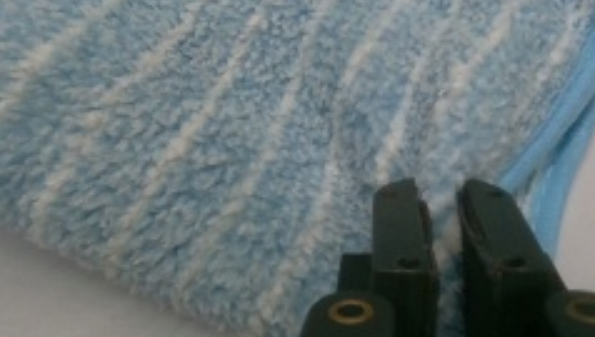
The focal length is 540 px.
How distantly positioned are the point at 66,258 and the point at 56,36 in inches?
1.73

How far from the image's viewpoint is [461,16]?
4.50 inches

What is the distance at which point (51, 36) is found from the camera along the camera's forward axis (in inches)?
4.50

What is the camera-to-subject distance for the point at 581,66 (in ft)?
0.344

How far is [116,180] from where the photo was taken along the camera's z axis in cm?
10.1

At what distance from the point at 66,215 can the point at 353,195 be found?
49 millimetres

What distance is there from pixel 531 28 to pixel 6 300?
12.5cm

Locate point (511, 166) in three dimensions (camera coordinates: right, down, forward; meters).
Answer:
(0.040, -0.001, 0.097)

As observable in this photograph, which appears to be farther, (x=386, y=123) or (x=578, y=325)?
(x=386, y=123)

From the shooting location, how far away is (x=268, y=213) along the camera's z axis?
0.320 ft

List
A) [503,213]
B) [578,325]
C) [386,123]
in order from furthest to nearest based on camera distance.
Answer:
1. [386,123]
2. [503,213]
3. [578,325]

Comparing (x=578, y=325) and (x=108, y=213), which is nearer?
(x=578, y=325)

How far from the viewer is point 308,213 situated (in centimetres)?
9.7

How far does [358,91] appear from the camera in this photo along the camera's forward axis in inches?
4.20

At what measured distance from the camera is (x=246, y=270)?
0.095m

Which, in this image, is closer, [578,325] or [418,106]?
[578,325]

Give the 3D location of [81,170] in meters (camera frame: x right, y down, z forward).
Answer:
(-0.037, 0.001, 0.101)

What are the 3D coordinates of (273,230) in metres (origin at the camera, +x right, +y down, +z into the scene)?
(-0.004, 0.011, 0.097)

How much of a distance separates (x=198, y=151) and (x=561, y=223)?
0.083 m

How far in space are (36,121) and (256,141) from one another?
0.038 m

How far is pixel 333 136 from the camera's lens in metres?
0.104

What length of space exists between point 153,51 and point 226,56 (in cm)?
1.4

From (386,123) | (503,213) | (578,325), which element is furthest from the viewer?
(386,123)
